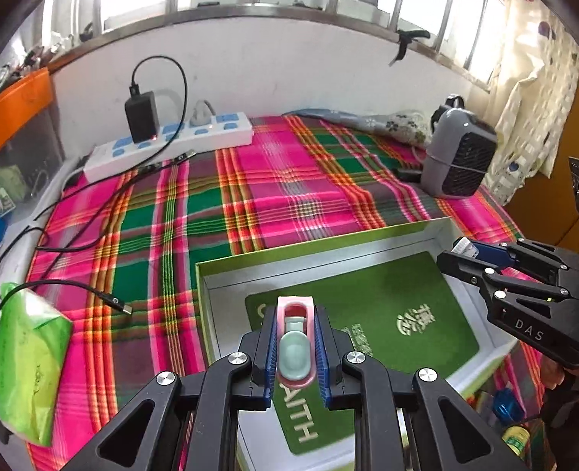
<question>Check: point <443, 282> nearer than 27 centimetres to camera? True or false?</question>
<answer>true</answer>
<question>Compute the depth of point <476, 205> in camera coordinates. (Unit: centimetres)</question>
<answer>30.1 centimetres</answer>
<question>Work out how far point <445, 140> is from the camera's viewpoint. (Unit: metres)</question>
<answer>0.223 metres</answer>
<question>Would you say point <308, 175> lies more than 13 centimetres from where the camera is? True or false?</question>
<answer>true</answer>
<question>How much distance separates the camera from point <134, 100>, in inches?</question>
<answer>8.7 inches</answer>
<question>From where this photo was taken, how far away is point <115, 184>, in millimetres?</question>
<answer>244 millimetres</answer>
